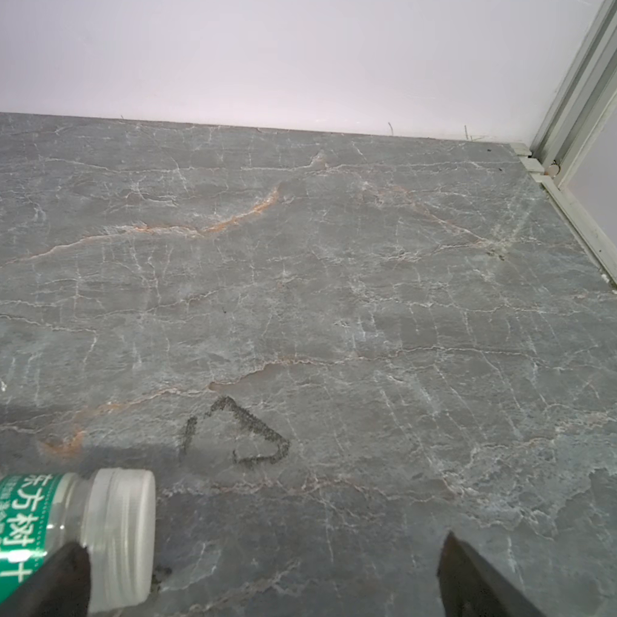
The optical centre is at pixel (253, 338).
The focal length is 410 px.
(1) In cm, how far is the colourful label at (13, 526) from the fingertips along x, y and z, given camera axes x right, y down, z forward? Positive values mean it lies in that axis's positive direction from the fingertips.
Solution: -7.2, 0.2, 2.5
